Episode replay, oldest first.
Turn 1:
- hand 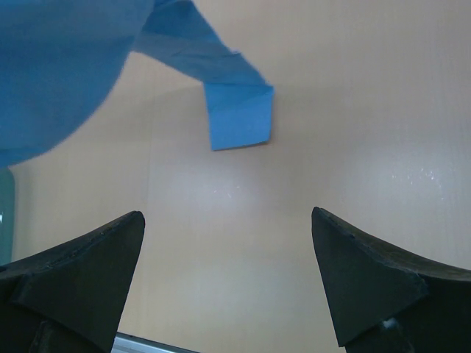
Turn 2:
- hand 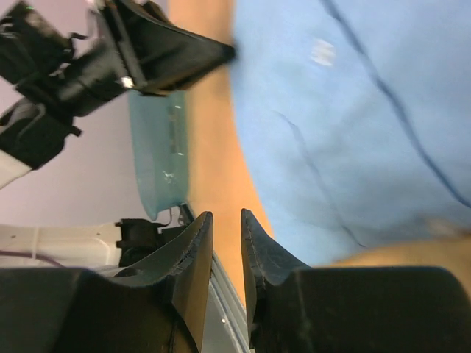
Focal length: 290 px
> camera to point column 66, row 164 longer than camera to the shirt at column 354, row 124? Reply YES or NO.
YES
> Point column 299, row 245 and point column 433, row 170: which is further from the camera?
Probably point column 299, row 245.
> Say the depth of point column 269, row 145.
It's about 24.5 centimetres away.
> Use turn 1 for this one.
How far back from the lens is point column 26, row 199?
Approximately 59.3 centimetres.
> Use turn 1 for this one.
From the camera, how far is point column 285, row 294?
36.1 centimetres from the camera.
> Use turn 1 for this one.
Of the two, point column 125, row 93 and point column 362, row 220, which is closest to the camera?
Closer: point column 362, row 220
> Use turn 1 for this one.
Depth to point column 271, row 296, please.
36.7 centimetres or so.
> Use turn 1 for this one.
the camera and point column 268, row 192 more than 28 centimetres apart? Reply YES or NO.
YES
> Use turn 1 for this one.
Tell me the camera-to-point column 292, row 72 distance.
It's roughly 38.6 centimetres from the lens.
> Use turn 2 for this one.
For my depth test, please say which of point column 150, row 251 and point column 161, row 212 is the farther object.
Point column 161, row 212 sits farther back.
